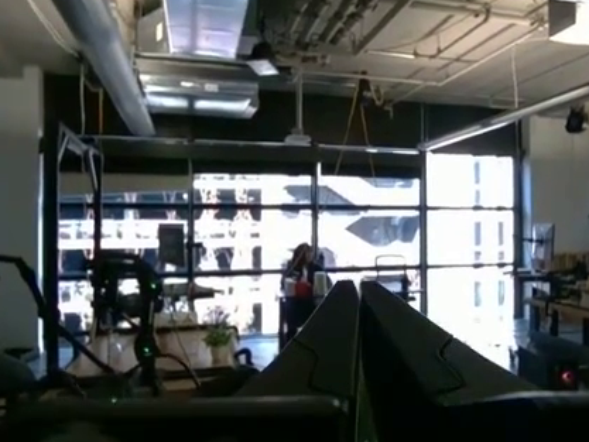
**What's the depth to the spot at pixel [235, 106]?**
about 443.5 cm

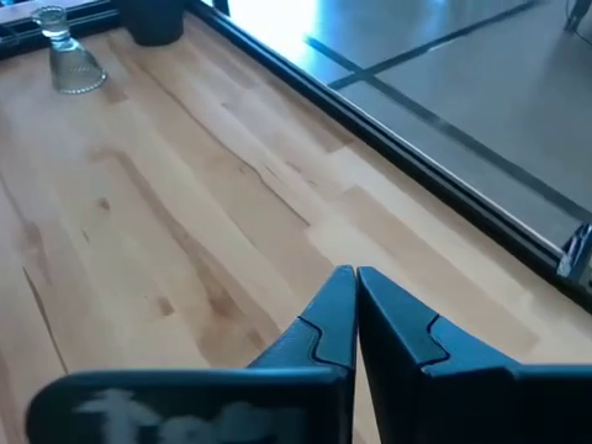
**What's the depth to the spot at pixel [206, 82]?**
about 56.5 cm

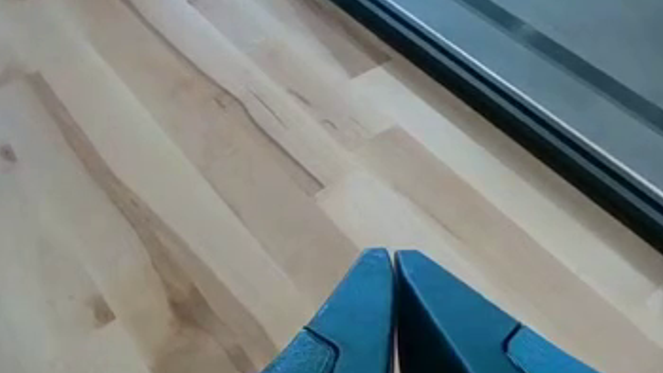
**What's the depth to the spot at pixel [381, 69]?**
about 46.8 cm

